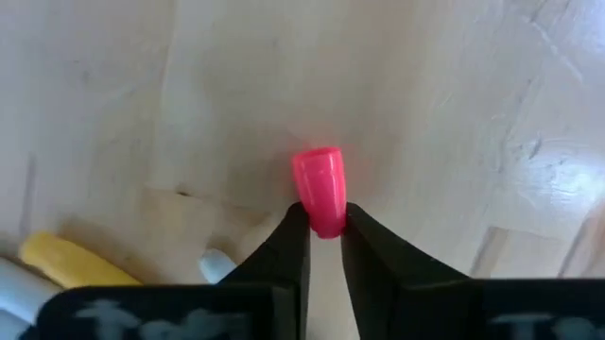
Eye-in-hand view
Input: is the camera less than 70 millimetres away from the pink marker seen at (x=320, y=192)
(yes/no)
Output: No
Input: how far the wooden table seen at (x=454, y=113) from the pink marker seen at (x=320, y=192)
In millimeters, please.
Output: 56
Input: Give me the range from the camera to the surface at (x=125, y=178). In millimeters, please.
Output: 99
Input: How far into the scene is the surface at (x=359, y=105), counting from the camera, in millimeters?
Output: 103
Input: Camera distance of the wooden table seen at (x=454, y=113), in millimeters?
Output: 108
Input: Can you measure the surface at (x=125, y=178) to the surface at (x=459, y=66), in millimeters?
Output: 117
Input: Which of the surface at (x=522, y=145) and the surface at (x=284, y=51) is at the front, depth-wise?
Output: surface at (x=284, y=51)
